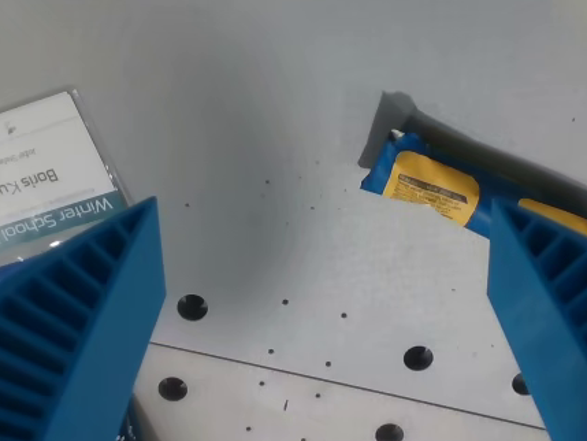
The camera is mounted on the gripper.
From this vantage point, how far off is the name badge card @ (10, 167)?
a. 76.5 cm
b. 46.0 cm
b
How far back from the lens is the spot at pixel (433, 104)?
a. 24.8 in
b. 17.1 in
b
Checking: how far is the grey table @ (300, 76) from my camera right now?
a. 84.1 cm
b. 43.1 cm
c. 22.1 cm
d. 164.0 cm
b
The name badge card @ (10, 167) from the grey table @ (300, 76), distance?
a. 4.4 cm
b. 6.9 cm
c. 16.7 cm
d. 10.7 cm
c
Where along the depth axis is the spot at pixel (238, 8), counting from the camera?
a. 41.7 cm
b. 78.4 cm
a
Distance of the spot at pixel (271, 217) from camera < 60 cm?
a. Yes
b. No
a
